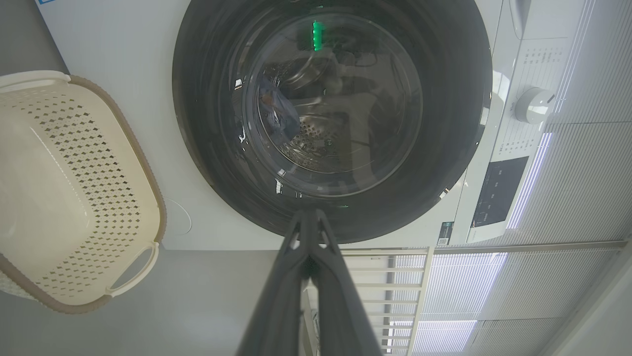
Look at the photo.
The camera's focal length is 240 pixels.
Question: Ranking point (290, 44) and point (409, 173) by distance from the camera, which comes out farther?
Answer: Point (409, 173) is further away.

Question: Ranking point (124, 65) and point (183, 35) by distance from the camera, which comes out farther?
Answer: Point (124, 65) is further away.

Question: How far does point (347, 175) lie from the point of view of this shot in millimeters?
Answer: It's roughly 474mm from the lens.

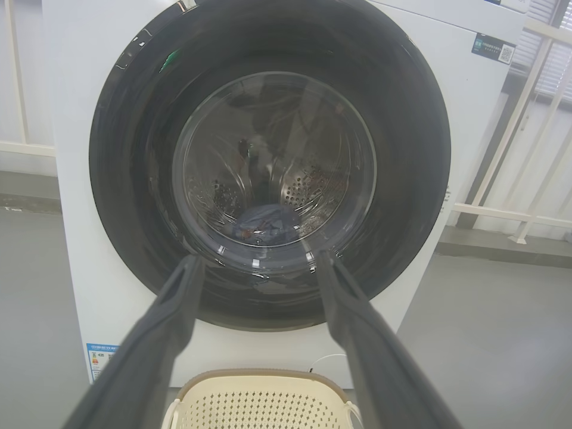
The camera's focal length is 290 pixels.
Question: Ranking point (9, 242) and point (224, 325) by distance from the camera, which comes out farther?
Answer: Point (9, 242) is further away.

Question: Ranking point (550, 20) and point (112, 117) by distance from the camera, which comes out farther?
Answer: Point (550, 20) is further away.

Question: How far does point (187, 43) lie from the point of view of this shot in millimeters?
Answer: It's roughly 321mm from the lens.

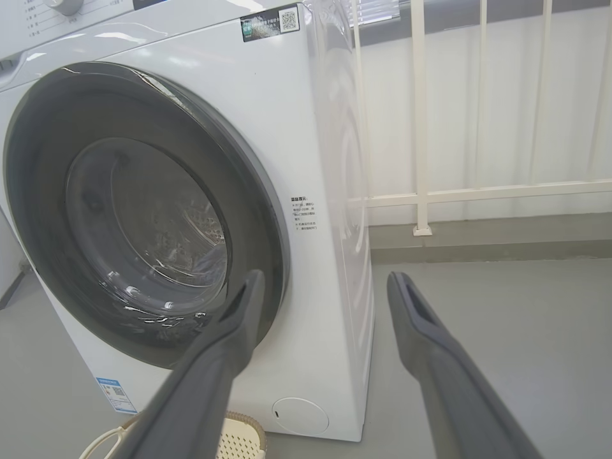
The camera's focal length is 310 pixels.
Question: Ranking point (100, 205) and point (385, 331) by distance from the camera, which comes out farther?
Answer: Point (385, 331) is further away.

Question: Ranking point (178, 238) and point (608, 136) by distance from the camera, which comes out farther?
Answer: Point (608, 136) is further away.

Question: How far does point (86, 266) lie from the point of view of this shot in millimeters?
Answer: It's roughly 568mm from the lens.

